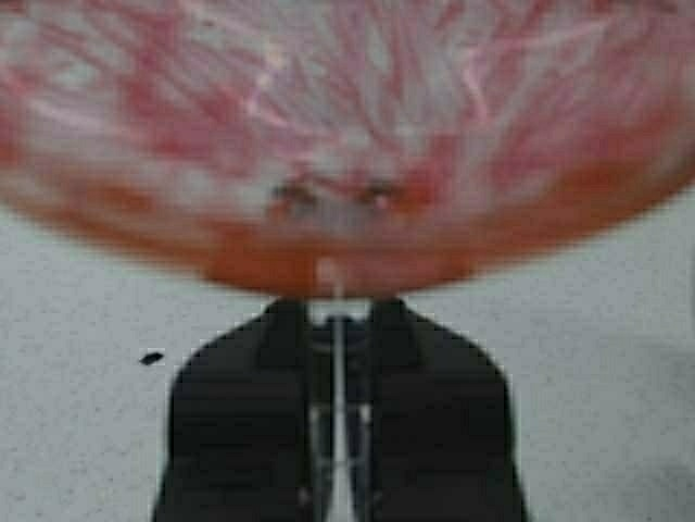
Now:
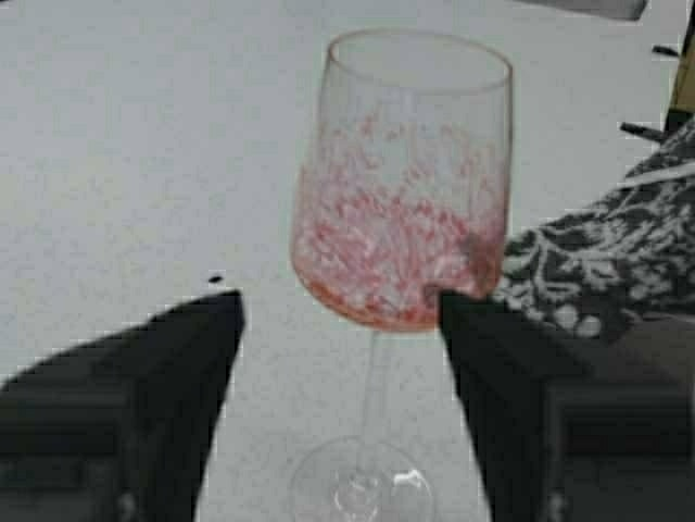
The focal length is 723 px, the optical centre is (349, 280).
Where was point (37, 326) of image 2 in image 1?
out of view
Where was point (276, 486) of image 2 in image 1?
out of view
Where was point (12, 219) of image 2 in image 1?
out of view
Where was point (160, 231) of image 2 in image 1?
[70, 282]
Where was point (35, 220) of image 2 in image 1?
out of view
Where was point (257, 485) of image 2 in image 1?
out of view
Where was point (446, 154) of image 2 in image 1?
out of view
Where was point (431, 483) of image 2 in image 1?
out of view
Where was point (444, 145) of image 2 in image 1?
out of view
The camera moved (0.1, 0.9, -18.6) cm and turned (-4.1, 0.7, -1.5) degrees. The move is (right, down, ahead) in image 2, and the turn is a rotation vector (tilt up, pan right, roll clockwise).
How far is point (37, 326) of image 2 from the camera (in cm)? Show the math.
Match in image 1: out of view, so can't triangulate
Depth ≈ 43.5 cm
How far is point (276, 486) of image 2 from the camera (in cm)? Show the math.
Match in image 1: out of view, so can't triangulate
Depth ≈ 34.7 cm
